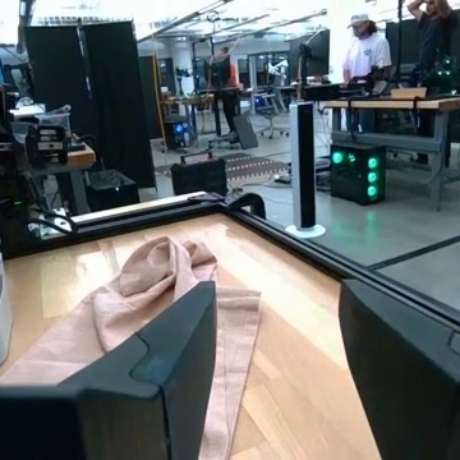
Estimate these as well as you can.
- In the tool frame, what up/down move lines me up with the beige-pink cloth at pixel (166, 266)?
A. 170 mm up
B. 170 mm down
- B
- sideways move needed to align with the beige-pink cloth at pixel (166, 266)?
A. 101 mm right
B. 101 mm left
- B
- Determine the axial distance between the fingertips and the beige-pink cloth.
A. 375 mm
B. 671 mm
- A
